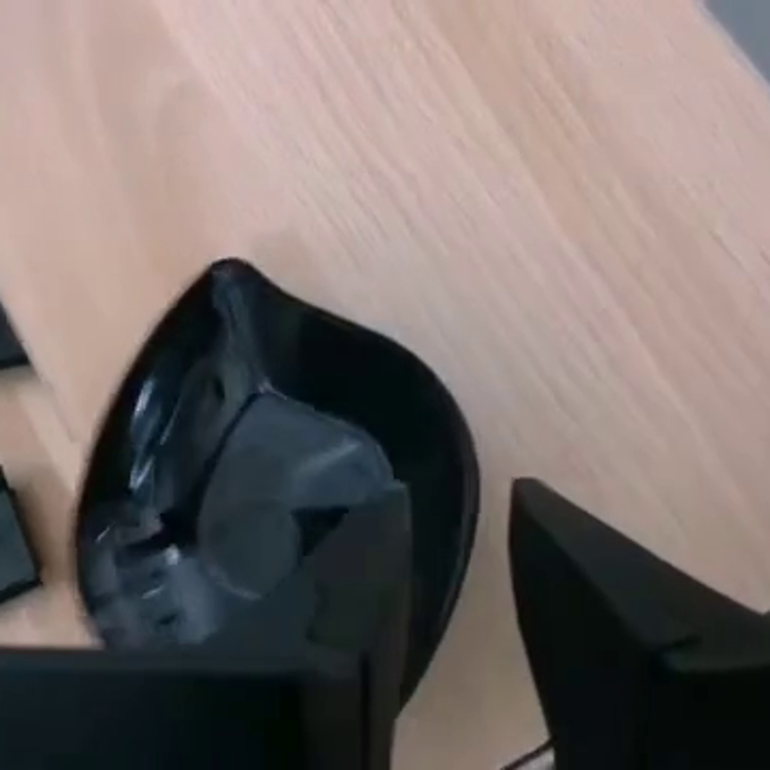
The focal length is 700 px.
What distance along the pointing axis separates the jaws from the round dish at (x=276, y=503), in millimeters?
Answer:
32
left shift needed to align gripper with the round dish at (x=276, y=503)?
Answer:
Yep.
